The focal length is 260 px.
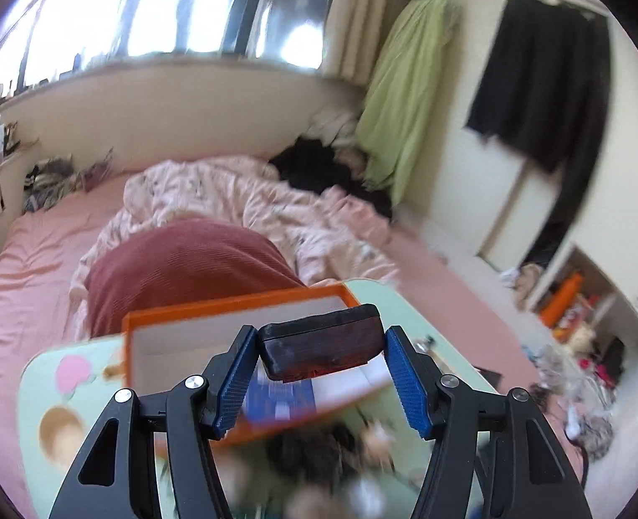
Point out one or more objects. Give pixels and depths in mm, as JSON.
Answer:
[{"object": "orange box", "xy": [238, 316], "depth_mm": 249}, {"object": "dark red case", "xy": [321, 345], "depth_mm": 106}]

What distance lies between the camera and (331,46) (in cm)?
104.5

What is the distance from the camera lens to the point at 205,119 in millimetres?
1129

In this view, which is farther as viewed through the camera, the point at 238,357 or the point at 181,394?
the point at 238,357

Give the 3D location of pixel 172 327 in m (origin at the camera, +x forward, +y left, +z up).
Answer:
(0.217, 0.144, -0.066)

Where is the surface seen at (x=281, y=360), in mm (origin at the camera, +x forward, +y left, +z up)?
(102, 16, -42)

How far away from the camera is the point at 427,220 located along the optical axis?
114.6 centimetres

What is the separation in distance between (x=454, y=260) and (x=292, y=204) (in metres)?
0.76

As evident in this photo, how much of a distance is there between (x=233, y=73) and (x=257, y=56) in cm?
16.3

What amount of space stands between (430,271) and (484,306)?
0.895 feet

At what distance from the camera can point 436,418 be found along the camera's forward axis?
61 millimetres

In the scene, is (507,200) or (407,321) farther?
(507,200)

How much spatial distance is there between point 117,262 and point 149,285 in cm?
8.3

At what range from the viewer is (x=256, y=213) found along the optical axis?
2.169ft

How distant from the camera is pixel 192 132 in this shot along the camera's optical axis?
1.13 metres

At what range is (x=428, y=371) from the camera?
0.08 metres

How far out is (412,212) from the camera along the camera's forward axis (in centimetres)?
121.9

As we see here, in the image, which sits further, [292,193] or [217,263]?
[292,193]
